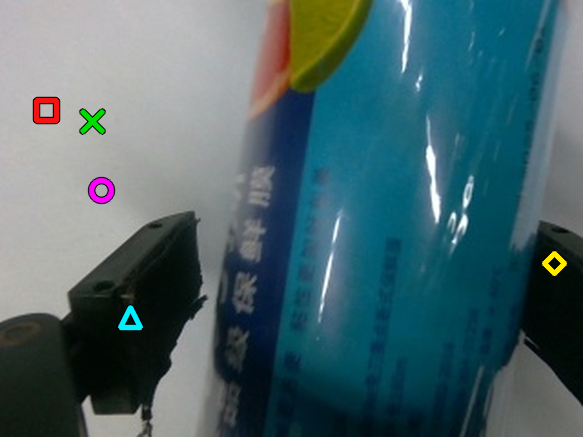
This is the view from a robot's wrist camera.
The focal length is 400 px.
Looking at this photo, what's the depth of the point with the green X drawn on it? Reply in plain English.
Measured from the camera, the point with the green X drawn on it is 0.122 meters away.
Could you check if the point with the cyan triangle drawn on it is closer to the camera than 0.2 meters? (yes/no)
yes
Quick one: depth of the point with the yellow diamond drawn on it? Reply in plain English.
The point with the yellow diamond drawn on it appears at a camera distance of 0.073 meters.
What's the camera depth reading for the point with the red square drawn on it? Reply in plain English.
Seen from the camera, the point with the red square drawn on it lies at a depth of 0.123 meters.
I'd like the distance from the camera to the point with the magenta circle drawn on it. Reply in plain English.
The camera depth at the point with the magenta circle drawn on it is 0.122 meters.
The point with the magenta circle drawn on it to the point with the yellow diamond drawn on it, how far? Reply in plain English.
In the real scene, the point with the magenta circle drawn on it and the point with the yellow diamond drawn on it are separated by 0.120 meters, point to point.
